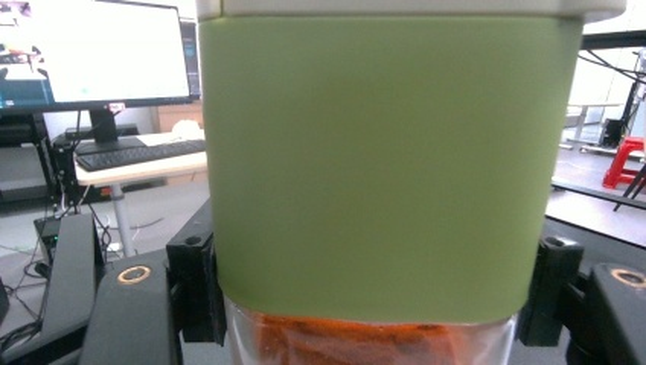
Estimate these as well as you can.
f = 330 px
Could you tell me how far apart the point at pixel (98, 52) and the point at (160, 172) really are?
50.7 centimeters
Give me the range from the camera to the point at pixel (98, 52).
112.1 centimeters
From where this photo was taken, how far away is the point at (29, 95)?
103.8 centimeters
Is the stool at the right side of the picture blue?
No, the stool at the right side is red.
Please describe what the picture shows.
A gripper holds a container with a green band and reddish-orange contents visible through its clear lower part, in a room with a computer screen and keyboard on a desk to the left.
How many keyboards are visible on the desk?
One keyboard.
